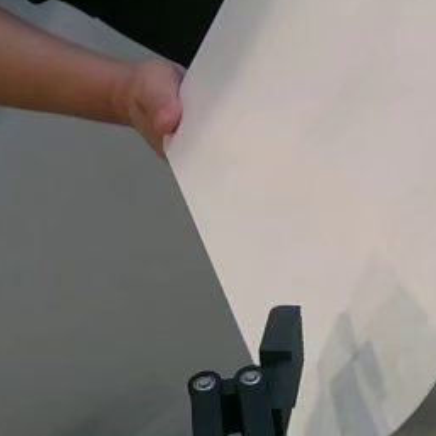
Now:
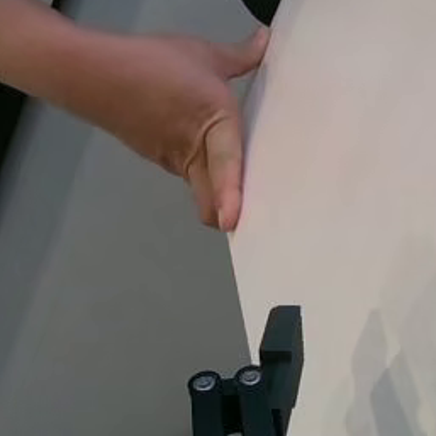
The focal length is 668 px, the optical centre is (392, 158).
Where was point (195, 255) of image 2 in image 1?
[112, 232]
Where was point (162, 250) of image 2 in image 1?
[76, 225]
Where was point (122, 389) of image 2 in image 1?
[22, 370]
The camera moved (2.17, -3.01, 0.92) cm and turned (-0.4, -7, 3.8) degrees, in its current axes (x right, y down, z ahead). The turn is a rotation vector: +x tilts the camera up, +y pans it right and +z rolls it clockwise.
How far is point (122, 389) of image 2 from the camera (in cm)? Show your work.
Same point in image 1: (22, 370)
Lens distortion: too large to triangulate
Depth by eye ≈ 139.8 cm
